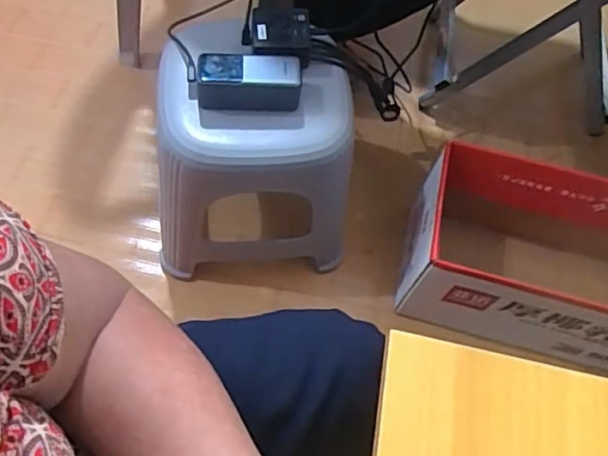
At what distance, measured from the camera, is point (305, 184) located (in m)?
0.708

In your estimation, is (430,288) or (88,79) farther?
(88,79)

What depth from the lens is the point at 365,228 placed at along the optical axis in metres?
1.025

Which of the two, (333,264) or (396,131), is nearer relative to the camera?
(333,264)

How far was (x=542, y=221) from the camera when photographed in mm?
907

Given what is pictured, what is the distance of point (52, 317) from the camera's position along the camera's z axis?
0.263 meters

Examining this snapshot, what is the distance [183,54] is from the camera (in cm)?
70.1

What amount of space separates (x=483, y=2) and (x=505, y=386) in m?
1.073

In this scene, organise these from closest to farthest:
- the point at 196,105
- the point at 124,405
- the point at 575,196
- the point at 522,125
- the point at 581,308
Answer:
the point at 124,405, the point at 196,105, the point at 581,308, the point at 575,196, the point at 522,125

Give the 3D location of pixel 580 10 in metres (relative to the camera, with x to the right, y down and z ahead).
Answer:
(0.426, -0.336, 0.874)

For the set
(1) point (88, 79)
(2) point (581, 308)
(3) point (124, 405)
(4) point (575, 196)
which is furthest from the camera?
(1) point (88, 79)

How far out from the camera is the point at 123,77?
1041 millimetres

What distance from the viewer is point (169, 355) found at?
0.309 metres

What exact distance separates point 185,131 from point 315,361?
1.203ft

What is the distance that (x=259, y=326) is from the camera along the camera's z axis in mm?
470

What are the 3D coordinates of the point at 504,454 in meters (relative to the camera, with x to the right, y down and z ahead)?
(0.121, 0.137, 0.361)

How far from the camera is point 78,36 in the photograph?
3.642 feet

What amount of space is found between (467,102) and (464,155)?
353 millimetres

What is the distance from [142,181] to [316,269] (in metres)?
0.338

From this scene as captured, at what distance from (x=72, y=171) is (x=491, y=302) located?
699mm

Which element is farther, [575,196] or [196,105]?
[575,196]

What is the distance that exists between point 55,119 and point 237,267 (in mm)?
450

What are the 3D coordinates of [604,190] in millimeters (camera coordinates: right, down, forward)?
(436, -56, 844)
